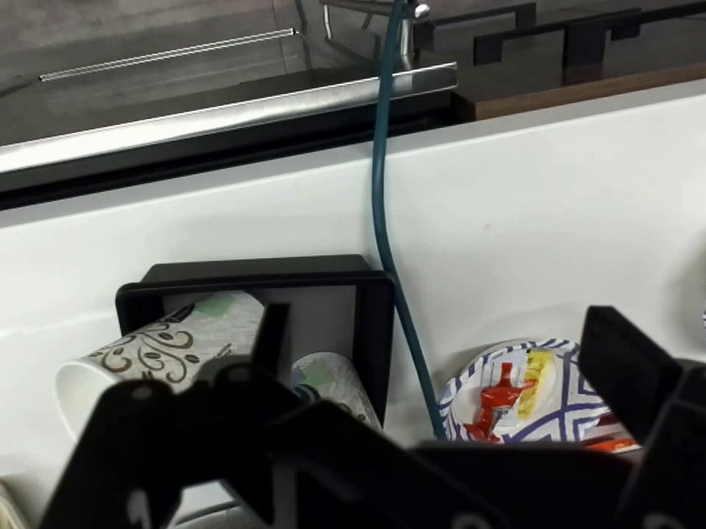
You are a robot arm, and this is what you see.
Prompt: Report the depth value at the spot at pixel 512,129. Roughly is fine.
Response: 15 inches

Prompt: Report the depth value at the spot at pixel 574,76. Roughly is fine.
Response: 17 inches

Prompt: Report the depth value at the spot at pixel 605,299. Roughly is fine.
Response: 18 inches

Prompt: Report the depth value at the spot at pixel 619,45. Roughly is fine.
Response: 19 inches

